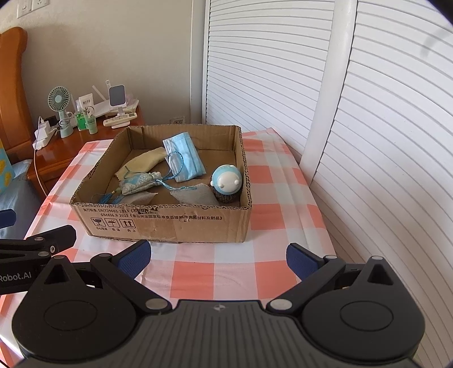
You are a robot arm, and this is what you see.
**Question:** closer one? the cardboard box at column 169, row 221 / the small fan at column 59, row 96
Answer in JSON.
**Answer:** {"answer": "cardboard box"}

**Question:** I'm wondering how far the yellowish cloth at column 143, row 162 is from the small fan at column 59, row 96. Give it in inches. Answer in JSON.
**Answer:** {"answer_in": 23.7}

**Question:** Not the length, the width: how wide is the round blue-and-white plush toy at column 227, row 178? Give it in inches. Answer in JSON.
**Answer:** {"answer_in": 1.8}

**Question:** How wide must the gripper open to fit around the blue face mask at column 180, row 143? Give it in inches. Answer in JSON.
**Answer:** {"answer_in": 2.2}

